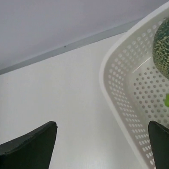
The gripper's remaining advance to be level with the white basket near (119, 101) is 12.6 cm.
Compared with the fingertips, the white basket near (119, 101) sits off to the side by 2.9 cm right.
